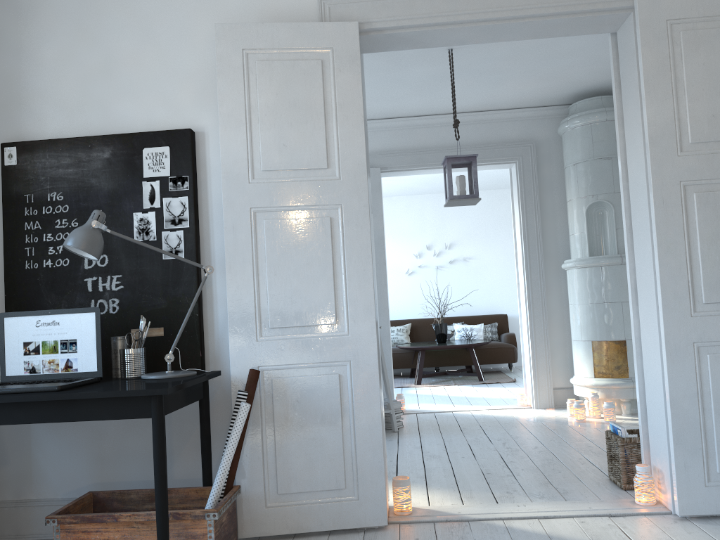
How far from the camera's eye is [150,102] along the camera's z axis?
3.05 metres

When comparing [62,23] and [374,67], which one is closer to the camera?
[62,23]

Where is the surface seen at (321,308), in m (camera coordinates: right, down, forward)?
(-0.17, 0.12, 2.84)

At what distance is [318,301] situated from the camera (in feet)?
9.31

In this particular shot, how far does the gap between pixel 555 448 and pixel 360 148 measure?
100 inches

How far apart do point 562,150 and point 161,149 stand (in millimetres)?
4145

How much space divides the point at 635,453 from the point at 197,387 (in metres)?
2.23

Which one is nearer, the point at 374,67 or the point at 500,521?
the point at 500,521

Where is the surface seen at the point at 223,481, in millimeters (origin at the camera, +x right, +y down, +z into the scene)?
(-548, 804, 2509)

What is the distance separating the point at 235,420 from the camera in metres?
2.62

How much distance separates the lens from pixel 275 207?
2.84 metres

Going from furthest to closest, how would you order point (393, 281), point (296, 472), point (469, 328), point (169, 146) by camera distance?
1. point (393, 281)
2. point (469, 328)
3. point (169, 146)
4. point (296, 472)

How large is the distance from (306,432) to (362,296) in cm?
66

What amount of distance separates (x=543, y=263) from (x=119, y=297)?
4.04 m

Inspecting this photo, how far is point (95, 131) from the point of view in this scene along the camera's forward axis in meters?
3.06

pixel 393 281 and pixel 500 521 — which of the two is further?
pixel 393 281

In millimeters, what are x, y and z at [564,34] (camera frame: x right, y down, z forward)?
(1020, -1235, 3114)

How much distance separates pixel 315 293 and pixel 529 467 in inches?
72.1

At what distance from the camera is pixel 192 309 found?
109 inches

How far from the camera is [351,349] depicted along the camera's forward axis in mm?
2837

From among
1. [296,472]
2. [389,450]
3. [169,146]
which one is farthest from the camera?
[389,450]

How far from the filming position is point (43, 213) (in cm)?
300

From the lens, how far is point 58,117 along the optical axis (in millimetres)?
3079
